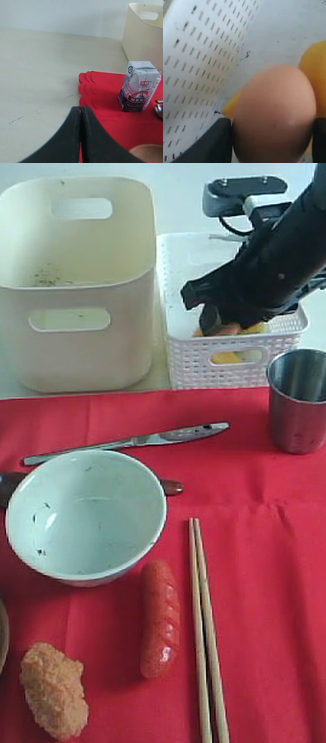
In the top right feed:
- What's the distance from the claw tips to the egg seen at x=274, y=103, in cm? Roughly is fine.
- 2 cm away.
